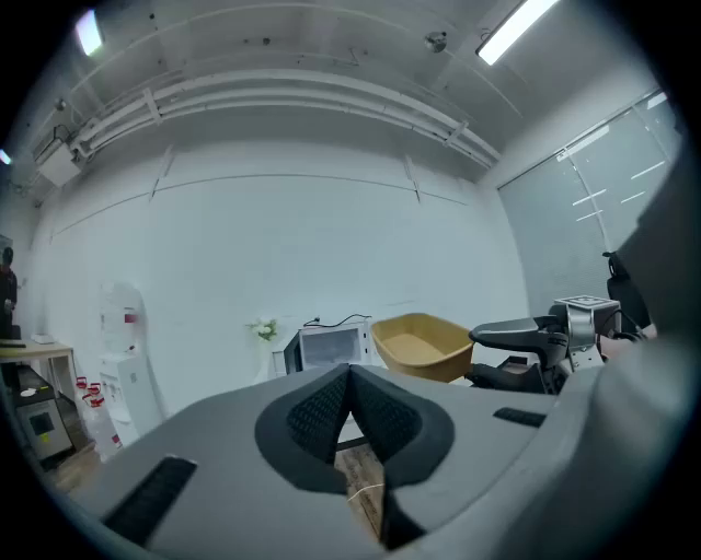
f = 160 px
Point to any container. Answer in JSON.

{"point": [422, 346]}

